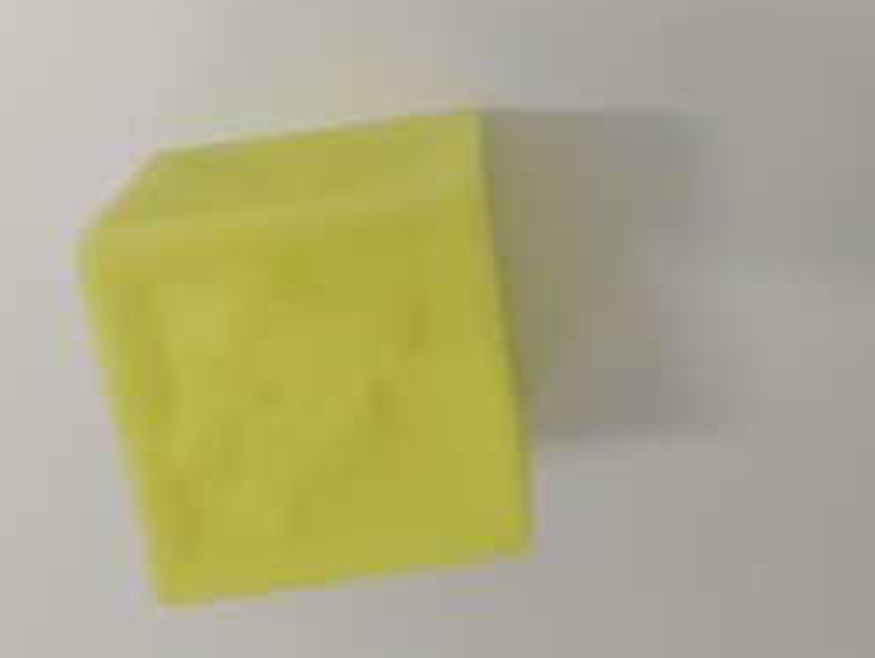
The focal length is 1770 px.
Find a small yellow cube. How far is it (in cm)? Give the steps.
Location: (292, 288)
Endpoints: (108, 387), (506, 330)
Span in the image = √((506 − 108)² + (387 − 330)²) = 402 px
Real span ≈ 5.3 cm
Distance from the camera = focal length × real span ÷ span in the image = 1770 × 5.3 ÷ 402 = 23.3 cm
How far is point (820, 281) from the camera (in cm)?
28.5
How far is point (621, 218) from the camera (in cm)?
28.3
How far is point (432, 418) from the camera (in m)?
0.24
